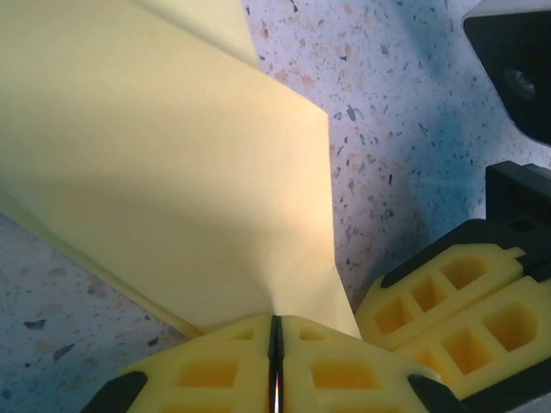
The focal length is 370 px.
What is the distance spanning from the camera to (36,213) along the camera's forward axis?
0.064m

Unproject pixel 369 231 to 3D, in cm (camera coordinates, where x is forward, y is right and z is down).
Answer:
(12.3, 3.1, 0.8)

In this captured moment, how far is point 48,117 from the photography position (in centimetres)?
6.1

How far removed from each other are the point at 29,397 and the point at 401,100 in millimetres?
128

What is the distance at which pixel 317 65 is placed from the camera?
102 millimetres

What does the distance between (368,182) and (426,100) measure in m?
0.044

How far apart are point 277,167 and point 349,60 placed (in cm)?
4.3

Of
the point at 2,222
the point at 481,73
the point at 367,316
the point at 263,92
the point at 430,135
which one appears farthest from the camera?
the point at 481,73

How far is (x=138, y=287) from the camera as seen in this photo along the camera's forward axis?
76 millimetres

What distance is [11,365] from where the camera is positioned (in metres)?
0.065

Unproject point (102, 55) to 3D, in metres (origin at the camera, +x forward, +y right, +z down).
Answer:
(0.065, -0.031, -0.027)

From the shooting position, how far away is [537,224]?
0.351ft

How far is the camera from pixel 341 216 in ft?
0.375

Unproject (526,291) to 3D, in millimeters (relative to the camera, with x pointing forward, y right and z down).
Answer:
(90, 60, 20)

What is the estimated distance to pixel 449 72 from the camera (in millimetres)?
145

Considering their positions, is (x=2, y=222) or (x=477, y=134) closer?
(x=2, y=222)

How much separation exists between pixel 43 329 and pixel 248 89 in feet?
0.208

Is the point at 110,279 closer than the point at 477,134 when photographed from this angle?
Yes

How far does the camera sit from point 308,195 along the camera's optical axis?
10.0 cm

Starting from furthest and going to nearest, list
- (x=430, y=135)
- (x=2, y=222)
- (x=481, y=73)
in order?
(x=481, y=73) → (x=430, y=135) → (x=2, y=222)

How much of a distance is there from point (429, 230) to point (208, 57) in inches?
4.32

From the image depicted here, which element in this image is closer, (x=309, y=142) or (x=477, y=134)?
(x=309, y=142)

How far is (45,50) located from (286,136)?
2.10 inches
